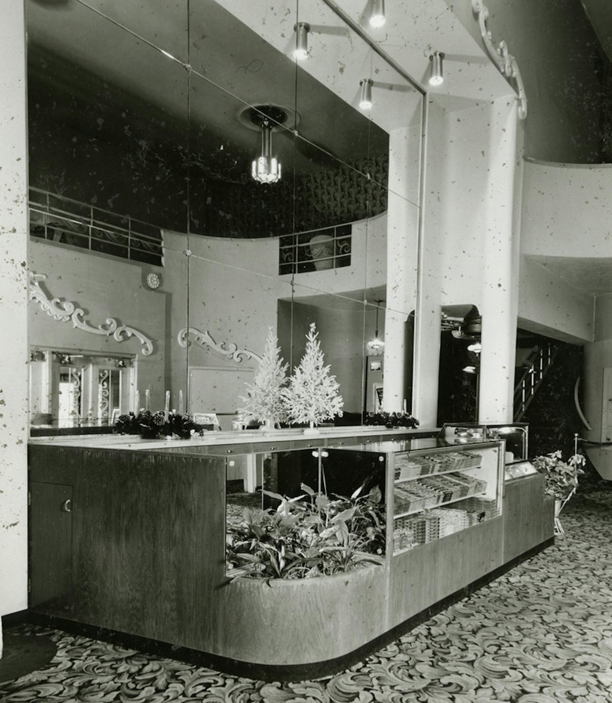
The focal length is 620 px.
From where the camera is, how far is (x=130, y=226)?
4.91m

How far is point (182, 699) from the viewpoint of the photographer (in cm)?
305

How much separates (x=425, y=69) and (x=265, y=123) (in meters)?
2.90

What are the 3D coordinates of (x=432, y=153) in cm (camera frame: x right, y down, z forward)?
(179, -279, 880)

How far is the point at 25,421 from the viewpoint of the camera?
13.6 feet

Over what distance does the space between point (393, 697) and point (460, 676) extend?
1.58 feet

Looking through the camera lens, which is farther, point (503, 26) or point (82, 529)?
point (503, 26)

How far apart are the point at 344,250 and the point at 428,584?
14.0 feet

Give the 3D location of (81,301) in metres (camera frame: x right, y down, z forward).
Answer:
(-1.63, -0.37, 4.54)

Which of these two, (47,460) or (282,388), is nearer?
(47,460)

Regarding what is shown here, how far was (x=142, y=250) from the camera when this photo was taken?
197 inches

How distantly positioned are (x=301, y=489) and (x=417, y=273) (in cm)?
507

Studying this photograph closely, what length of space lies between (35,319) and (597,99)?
14.5 m

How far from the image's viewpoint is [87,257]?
460 centimetres

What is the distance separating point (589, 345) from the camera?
43.4ft

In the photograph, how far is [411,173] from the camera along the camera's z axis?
28.1 feet

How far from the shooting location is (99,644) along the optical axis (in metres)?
3.71

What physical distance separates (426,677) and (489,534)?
1.93 meters

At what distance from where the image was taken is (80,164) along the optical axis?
182 inches

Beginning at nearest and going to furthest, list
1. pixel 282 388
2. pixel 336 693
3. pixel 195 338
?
pixel 336 693 < pixel 195 338 < pixel 282 388

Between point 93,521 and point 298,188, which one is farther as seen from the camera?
point 298,188

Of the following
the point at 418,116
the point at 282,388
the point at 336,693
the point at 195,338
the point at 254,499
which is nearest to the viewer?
the point at 336,693

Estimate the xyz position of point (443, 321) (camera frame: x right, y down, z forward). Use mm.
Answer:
(2110, -462, 9578)
